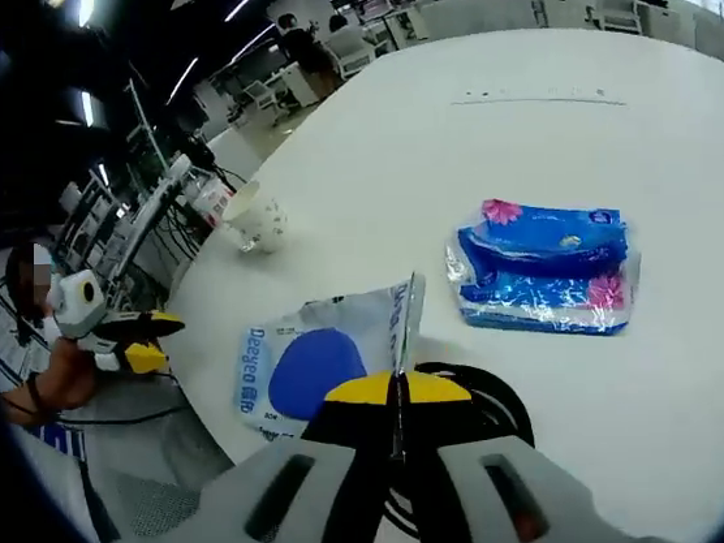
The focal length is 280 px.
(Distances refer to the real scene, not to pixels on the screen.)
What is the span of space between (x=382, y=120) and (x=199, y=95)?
534.6 centimetres

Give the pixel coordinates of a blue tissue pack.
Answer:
(547, 266)

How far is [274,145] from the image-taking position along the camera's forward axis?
329.1cm

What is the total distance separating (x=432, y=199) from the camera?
0.905ft

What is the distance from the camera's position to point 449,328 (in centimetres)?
19.5

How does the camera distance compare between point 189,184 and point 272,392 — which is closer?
point 272,392

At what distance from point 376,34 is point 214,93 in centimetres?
329.6

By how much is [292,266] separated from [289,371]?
0.15 meters

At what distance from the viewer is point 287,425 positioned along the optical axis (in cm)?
20.6

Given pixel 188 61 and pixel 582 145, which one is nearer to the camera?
pixel 582 145

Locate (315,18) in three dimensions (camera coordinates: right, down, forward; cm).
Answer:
(-69.1, -310.4, 231.0)

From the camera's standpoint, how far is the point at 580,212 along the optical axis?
0.17 meters

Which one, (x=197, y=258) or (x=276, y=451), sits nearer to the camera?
(x=276, y=451)

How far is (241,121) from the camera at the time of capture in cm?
418.3

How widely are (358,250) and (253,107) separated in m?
5.14

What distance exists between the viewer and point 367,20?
2.30 metres

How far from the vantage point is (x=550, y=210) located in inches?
7.53

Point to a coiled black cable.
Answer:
(479, 404)

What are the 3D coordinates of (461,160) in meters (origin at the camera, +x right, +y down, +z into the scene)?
(0.115, -0.129, 0.287)

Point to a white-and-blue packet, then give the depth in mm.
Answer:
(315, 365), 206 mm
